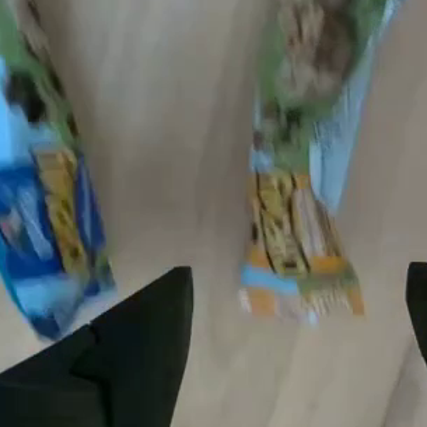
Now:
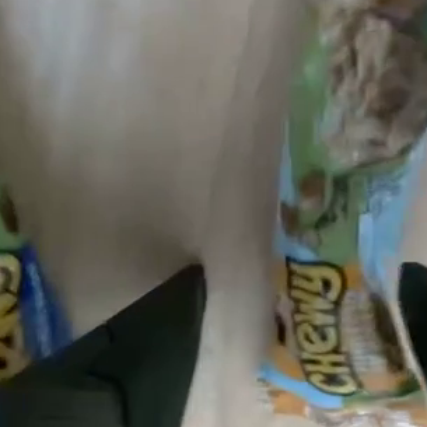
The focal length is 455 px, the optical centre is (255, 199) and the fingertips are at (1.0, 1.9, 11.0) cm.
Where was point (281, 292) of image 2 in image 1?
[253, 200]
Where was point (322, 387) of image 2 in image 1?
[282, 270]
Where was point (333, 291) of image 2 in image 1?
[287, 189]
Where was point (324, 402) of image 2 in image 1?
[285, 290]
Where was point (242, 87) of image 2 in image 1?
[231, 58]
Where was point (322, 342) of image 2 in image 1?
[280, 230]
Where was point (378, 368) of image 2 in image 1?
[321, 252]
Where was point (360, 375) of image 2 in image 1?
[308, 257]
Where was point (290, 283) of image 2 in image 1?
[258, 189]
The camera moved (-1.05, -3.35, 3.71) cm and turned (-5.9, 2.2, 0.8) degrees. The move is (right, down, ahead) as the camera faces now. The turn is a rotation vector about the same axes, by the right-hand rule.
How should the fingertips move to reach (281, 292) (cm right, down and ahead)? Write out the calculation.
Match in image 1: (253, 200)
Lens distortion: small
Without the rotation = (253, 200) rotated by (5.9, -2.2, -0.8) degrees = (235, 153)
Disparity in y = 153 − 292 = -139 px
Pixels from centre = 153 − 199 = -46 px
Depth = (focal length × move down − pixels from centre × move ahead) ÷ disparity = (455 × (-3.35) − (-46) × 3.71) ÷ (-139) = (-1524.25 − (-170.66)) ÷ (-139) = -1353.59 ÷ (-139) = 9.7 cm
Right of the camera = (x − centre x) × depth ÷ focal length = (281 − 255) × 9.7 ÷ 455 = 0.6 cm
Down from the camera = (y − centre y) × depth ÷ focal length = (292 − 199) × 9.7 ÷ 455 = 2.0 cm
From the fingertips = (right, down, depth) − fingertips = (0.6, 2.0, 9.7) − (1.0, 1.9, 11.0) = (-0.4, 0.1, -1.3) cm
Between the fingers? yes
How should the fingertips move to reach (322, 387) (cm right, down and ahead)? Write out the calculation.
Match in image 1: (282, 270)
Lens distortion: small
Without the rotation = (282, 270) rotated by (5.9, -2.2, -0.8) degrees = (265, 222)
Disparity in y = 222 − 387 = -165 px
Pixels from centre = 222 − 199 = 23 px
Depth = (focal length × move down − pixels from centre × move ahead) ÷ disparity = (455 × (-3.35) − 23 × 3.71) ÷ (-165) = (-1524.25 − 85.33) ÷ (-165) = -1609.58 ÷ (-165) = 9.8 cm
Right of the camera = (x − centre x) × depth ÷ focal length = (322 − 255) × 9.8 ÷ 455 = 1.4 cm
Down from the camera = (y − centre y) × depth ÷ focal length = (387 − 199) × 9.8 ÷ 455 = 4.0 cm
From the fingertips = (right, down, depth) − fingertips = (1.4, 4.0, 9.8) − (1.0, 1.9, 11.0) = (0.4, 2.1, -1.2) cm
Between the fingers? maybe
